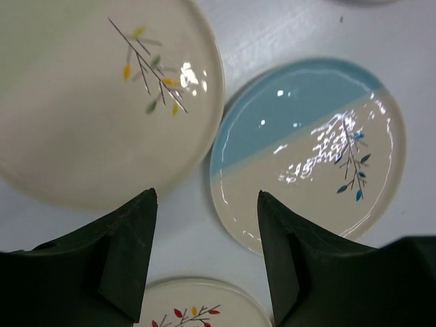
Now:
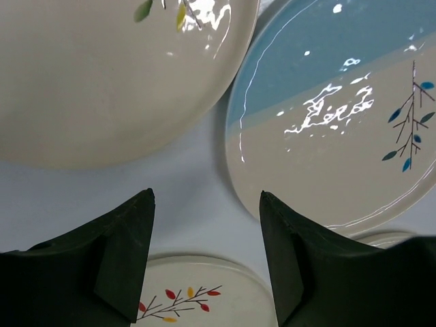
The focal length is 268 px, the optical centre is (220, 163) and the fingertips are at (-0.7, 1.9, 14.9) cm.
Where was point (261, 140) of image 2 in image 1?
[238, 184]
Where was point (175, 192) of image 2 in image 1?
[176, 227]
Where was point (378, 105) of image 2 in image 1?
[324, 152]
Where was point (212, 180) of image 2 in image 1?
[204, 217]
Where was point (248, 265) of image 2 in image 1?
[241, 286]
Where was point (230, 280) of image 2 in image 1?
[227, 300]
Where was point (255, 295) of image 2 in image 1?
[249, 314]
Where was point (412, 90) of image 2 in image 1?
[348, 139]
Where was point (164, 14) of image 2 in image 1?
[164, 109]
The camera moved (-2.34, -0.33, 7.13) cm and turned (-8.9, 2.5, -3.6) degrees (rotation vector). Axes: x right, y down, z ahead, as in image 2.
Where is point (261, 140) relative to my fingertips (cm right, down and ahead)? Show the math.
Match in image 1: (238, 184)
Lens distortion: small
Without the rotation = (238, 184) rotated by (8.9, -2.5, 3.6) degrees = (226, 143)
Disparity in x = 226 - 261 = -35 px
Pixels from centre = 226 - 220 = 6 px
Depth = (focal length × move right - pixels from centre × move ahead) / disparity = (268 × (-2.34) - 6 × 7.13) / (-35) = (-627.12 - 42.78) / (-35) = -669.9 / (-35) = 19.1 cm
Right of the camera = (x - centre x) × depth / focal length = (261 - 220) × 19.1 / 268 = 2.9 cm
Down from the camera = (y - centre y) × depth / focal length = (140 - 163) × 19.1 / 268 = -1.6 cm
Offset = (right, down, depth) - fingertips = (2.9, -1.6, 19.1) - (-0.7, 1.9, 14.9) = (3.6, -3.5, 4.2) cm
Between the fingers? no
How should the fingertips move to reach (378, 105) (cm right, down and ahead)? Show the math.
Match in image 1: (324, 152)
Lens distortion: small
Without the rotation = (324, 152) rotated by (8.9, -2.5, 3.6) degrees = (314, 116)
Disparity in x = 314 - 378 = -64 px
Pixels from centre = 314 - 220 = 94 px
Depth = (focal length × move right - pixels from centre × move ahead) / disparity = (268 × (-2.34) - 94 × 7.13) / (-64) = (-627.12 - 670.22) / (-64) = -1297.34 / (-64) = 20.3 cm
Right of the camera ≈ 12.1 cm
Down from the camera ≈ -4.5 cm
Offset = (right, down, depth) - fingertips = (12.1, -4.5, 20.3) - (-0.7, 1.9, 14.9) = (12.8, -6.4, 5.4) cm
Between the fingers? no
